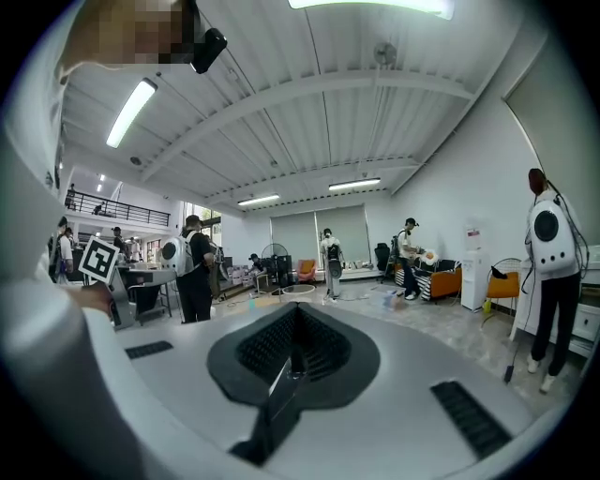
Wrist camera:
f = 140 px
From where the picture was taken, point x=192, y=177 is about 100.1 in away.
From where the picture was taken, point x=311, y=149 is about 88.6 in away.
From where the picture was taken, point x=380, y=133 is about 71.5 in away.
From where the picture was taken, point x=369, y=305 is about 90.8 in away.
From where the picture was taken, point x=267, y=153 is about 88.2 in away.
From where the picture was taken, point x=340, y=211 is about 182.0 in away.
